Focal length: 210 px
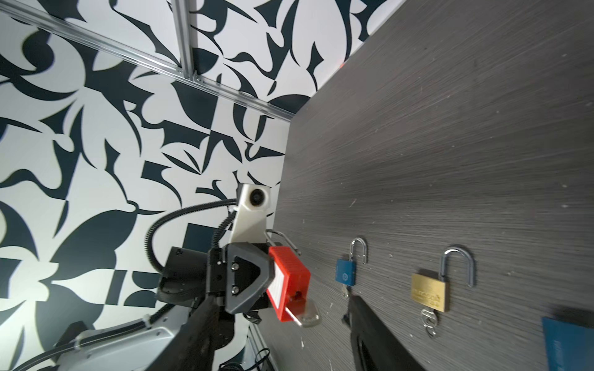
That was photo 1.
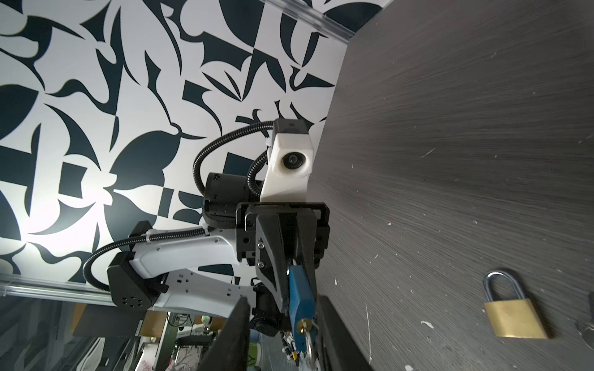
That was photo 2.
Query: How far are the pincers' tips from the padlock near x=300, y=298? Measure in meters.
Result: About 0.034 metres from the padlock near x=300, y=298.
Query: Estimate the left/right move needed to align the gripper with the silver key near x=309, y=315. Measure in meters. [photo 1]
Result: Maybe 0.020 metres right.
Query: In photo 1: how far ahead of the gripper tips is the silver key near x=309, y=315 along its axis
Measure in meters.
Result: Something like 0.032 metres.
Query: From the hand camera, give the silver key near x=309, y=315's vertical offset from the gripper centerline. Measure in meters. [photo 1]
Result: 0.055 metres down in the wrist view.
